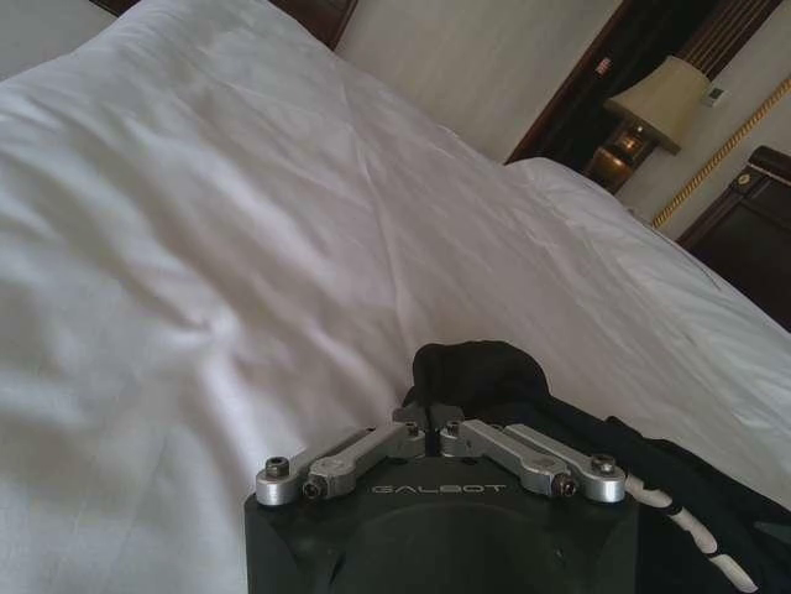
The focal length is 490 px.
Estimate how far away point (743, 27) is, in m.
2.33
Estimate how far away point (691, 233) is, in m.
2.15
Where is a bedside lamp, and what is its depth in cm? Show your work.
Pixel: (658, 108)
Edges: (623, 91), (660, 145)
Size in the image = sqrt((660 - 623)**2 + (145 - 91)**2) = 65 px
Physical size ~ 32.3 cm
Depth = focal length * physical size / size in the image = 490 * 32.3 / 65 = 243.5 cm
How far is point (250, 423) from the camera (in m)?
0.21
